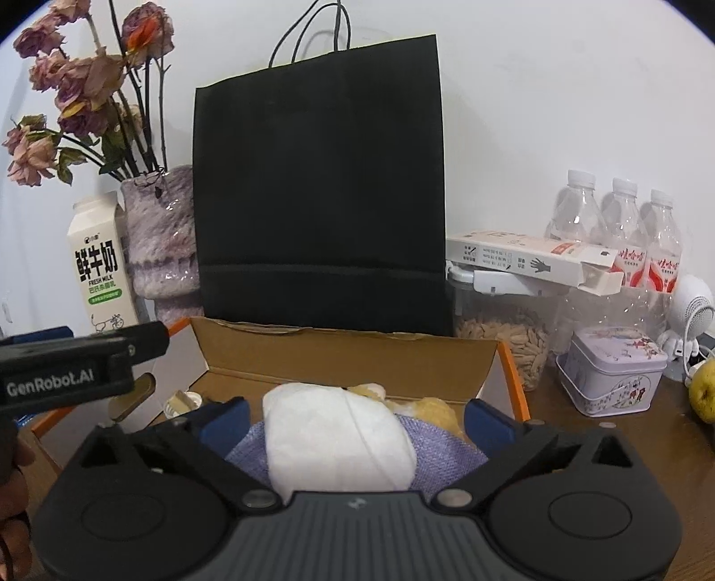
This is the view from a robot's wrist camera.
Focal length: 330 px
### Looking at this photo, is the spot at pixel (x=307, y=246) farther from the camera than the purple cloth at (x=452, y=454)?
Yes

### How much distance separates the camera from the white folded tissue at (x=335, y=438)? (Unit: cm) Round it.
17 cm or so.

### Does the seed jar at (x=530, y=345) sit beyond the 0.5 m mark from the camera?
No

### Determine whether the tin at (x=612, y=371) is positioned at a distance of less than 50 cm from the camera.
Yes

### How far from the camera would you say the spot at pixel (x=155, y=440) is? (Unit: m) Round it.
Roughly 0.07 m.

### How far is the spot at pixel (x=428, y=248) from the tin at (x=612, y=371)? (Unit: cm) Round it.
20 cm or so.

